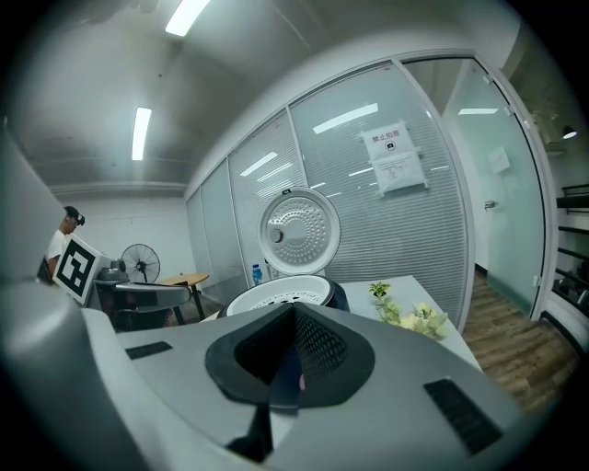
How far is the spot at pixel 217,278 from where the picture was taken? -> It's 2.280 m away.
Which has more distance from the camera: the spot at pixel 282,225 or the spot at pixel 420,212? -> That would be the spot at pixel 420,212.
I want to know how far the spot at pixel 367,204 is from the camera. -> About 0.892 m from the camera.
